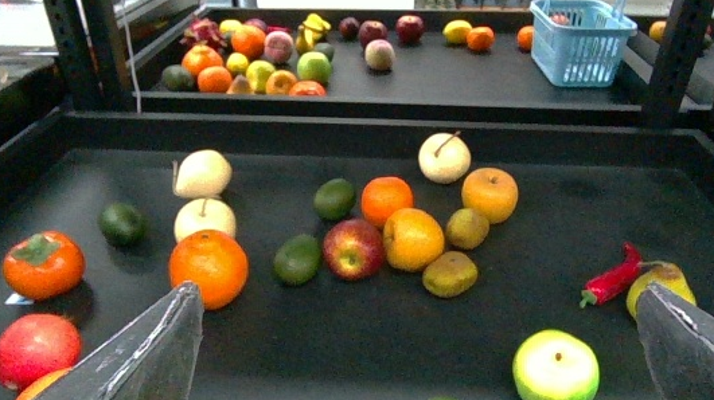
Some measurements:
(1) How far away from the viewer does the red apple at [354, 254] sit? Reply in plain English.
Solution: Measured from the camera, the red apple at [354, 254] is 69.1 cm away.
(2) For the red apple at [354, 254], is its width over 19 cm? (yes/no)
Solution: No
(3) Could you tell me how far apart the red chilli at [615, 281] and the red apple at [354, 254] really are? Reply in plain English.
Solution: The distance separating the red chilli at [615, 281] and the red apple at [354, 254] is roughly 33.8 cm.
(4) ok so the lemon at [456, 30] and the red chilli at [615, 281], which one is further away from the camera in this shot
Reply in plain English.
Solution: Checking the lemon at [456, 30] against the red chilli at [615, 281], the farther from the camera turns out to be the lemon.
